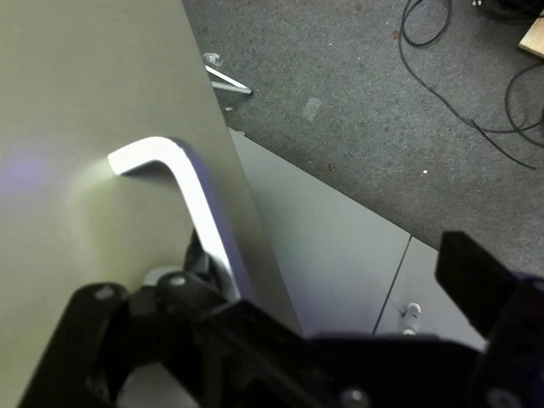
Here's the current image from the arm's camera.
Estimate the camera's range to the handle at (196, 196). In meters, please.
0.145 m
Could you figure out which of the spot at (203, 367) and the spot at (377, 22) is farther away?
the spot at (377, 22)
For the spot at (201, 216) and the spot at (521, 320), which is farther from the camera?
the spot at (201, 216)
